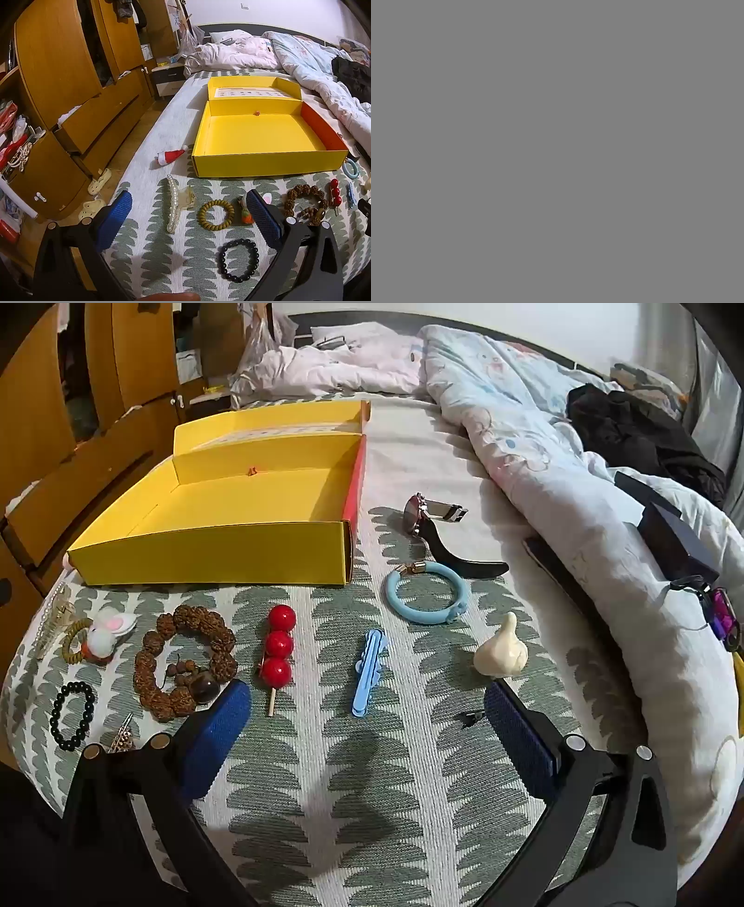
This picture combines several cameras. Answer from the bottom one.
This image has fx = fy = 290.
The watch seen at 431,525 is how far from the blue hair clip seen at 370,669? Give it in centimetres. Best guess: 14 centimetres.
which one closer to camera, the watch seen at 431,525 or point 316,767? That's point 316,767.
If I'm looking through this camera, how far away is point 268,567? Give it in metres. About 0.21 metres.
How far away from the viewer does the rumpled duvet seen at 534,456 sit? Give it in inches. Depth: 13 inches.
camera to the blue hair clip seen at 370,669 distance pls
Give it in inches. The depth is 7 inches.
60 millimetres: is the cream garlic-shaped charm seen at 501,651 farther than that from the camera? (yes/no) yes
